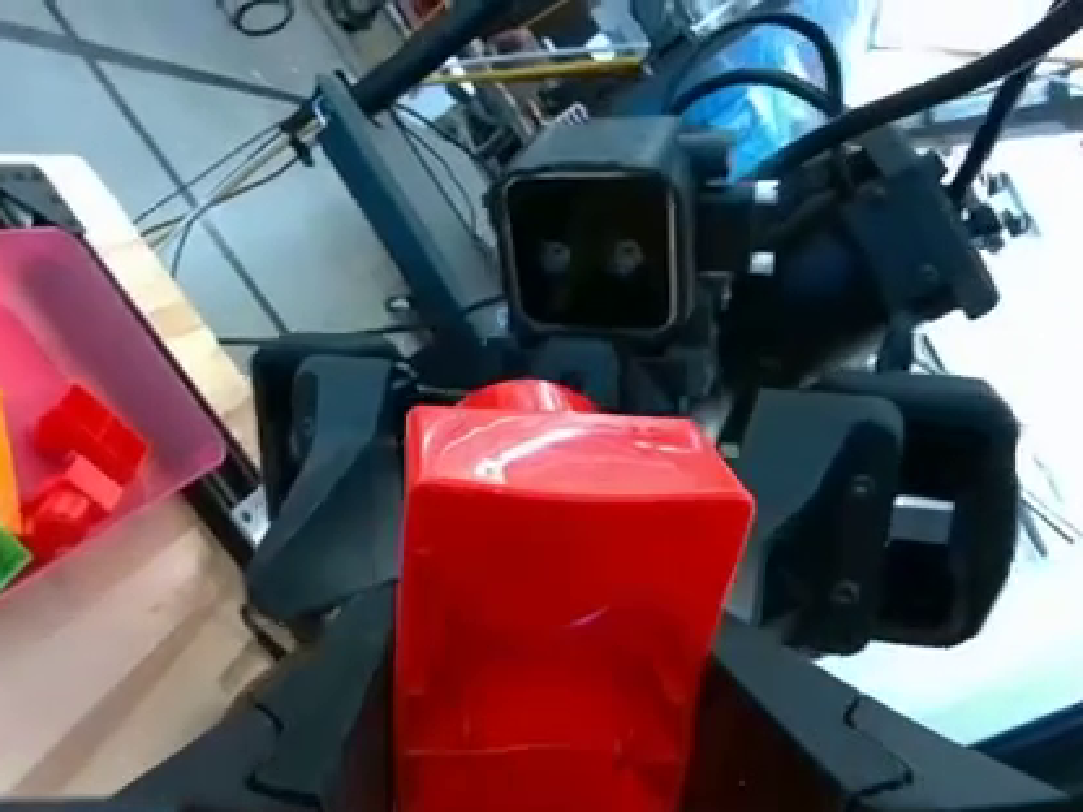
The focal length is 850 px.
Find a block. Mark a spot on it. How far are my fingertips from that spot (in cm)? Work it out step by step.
Where the fingertips would meet: at (530, 623), depth ~ 11.0 cm
Block: at (550, 625), depth ~ 7.8 cm
Ahead = object depth - fingertip depth = 7.8 - 11.0 = -3.2 cm
Right of the fingertips ~ -0.1 cm
Down from the fingertips ~ -0.5 cm
Distance = sqrt(ahead**2 + right**2 + down**2) = sqrt((-3.2)**2 + (-0.1)**2 + (-0.5)**2) = 3.2 cm
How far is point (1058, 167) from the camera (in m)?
3.543
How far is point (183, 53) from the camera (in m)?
3.242
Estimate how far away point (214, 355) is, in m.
0.757
